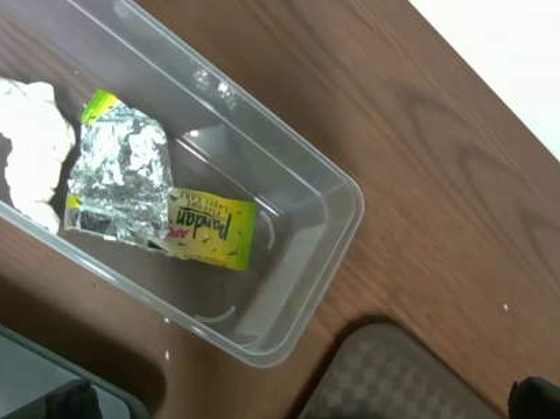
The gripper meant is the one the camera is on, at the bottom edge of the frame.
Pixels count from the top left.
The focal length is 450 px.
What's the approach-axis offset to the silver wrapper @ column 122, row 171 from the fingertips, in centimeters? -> About 21.1 cm along the axis.
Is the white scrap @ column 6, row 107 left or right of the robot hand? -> For the white scrap @ column 6, row 107, it's left.
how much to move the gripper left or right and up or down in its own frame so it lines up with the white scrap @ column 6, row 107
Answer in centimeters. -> Shift 17.6 cm left and 3.2 cm up.
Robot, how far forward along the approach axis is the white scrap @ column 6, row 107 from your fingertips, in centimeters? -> Still 20.1 cm.
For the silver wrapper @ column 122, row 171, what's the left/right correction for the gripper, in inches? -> About 4.6 in left.
